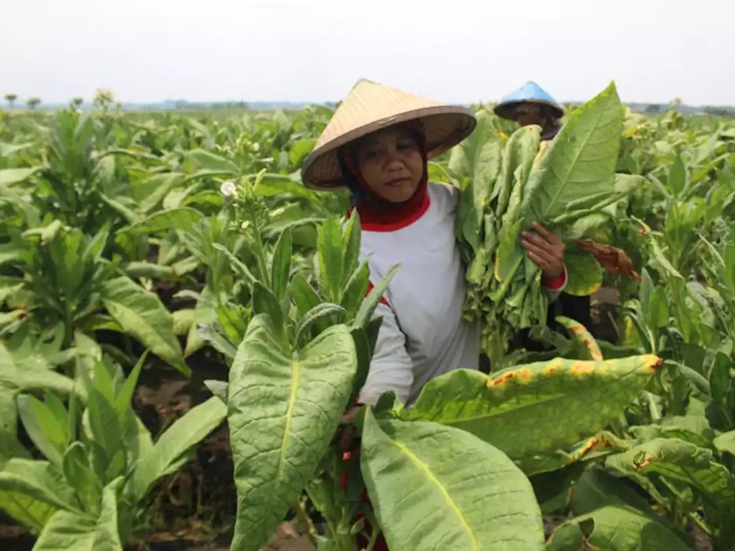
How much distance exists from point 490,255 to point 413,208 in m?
0.27

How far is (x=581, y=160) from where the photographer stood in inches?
66.7

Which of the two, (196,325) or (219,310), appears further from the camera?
(196,325)

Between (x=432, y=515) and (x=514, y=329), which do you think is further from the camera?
(x=514, y=329)

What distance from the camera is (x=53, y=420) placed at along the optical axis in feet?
6.94

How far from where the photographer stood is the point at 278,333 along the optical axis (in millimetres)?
1264

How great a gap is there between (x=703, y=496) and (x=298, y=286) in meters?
1.10

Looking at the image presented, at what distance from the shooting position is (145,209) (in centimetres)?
398

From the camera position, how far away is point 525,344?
8.95 ft

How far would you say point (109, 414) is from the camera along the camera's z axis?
2.11m

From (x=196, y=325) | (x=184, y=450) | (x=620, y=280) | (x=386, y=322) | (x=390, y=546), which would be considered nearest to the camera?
(x=390, y=546)

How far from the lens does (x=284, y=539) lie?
247 cm

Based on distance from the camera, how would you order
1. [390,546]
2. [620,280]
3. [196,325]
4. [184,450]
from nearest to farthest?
[390,546], [184,450], [196,325], [620,280]

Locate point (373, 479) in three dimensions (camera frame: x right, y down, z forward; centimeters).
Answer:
(1, 33, 113)

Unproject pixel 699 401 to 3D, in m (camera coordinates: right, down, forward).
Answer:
(0.89, 0.34, 1.88)

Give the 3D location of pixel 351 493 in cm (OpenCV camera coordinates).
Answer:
(-3, 40, 129)

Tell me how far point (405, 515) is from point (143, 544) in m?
1.70

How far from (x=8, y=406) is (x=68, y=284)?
2.73 ft

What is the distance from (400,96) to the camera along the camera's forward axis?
185 centimetres

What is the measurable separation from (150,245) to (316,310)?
12.7 ft

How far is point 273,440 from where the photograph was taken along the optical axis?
1.00m

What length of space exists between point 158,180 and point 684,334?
317 cm

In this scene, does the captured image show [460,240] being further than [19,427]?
No
